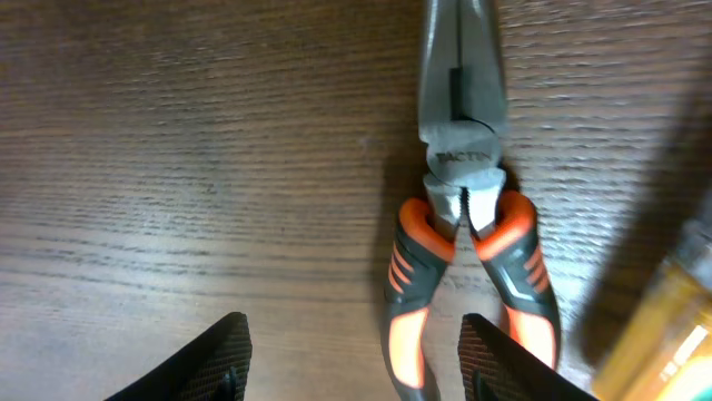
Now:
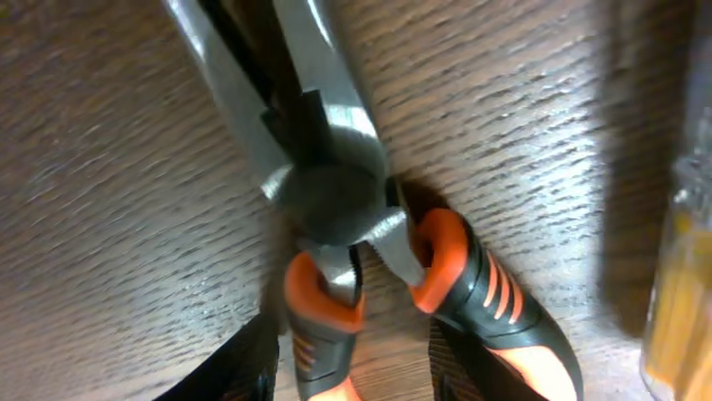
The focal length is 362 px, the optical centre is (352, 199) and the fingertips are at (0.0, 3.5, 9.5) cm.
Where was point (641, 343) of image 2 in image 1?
[592, 370]
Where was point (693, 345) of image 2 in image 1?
[630, 379]
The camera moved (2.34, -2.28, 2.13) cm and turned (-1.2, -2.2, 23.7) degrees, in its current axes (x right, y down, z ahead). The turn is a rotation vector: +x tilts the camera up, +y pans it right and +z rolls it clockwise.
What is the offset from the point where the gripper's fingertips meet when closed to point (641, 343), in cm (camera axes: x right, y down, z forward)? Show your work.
In image 1: (592, 370)
Lens distortion: small
Without the rotation = (592, 370) rotated by (1.2, 2.2, -23.7) degrees = (659, 250)
Disparity in y = 250 - 343 = -93 px
Pixels from centre = 250 - 199 = 51 px
Depth = (focal length * move down - pixels from centre * move ahead) / disparity = (362 * (-2.28) - 51 * 2.13) / (-93) = (-825.36 - 108.63) / (-93) = -933.99 / (-93) = 10.0 cm
Right of the camera = (x - centre x) * depth / focal length = (641 - 352) * 10.0 / 362 = 8.0 cm
Down from the camera = (y - centre y) * depth / focal length = (343 - 199) * 10.0 / 362 = 4.0 cm
Offset = (right, down, depth) - fingertips = (8.0, 4.0, 10.0) - (0.0, 3.5, 9.5) = (8.0, 0.5, 0.5) cm
If I closed now, would that point be between the fingertips? no
